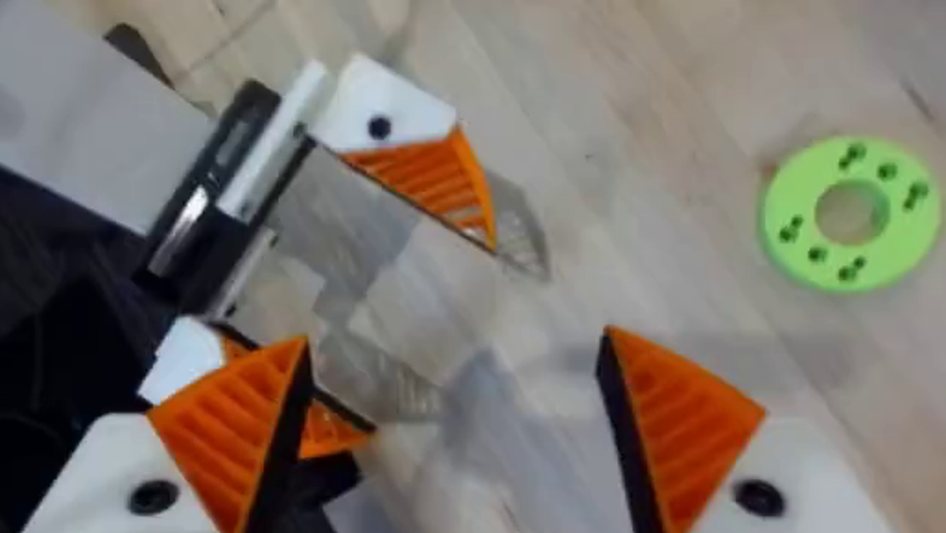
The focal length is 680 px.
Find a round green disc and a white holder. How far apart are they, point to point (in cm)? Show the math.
Round green disc: at (851, 211), depth ≈ 39.0 cm
White holder: at (367, 113), depth ≈ 27.8 cm
Gap across the image ≈ 27.0 cm
Depth gap = 39.0 − 27.8 = 11.2 cm
Distance = √(gap across the image² + depth gap²) = √(27.0² + 11.2²) = 29.2 cm
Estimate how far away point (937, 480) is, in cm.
38.4
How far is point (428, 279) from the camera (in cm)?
45.3
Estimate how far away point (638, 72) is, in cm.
42.0
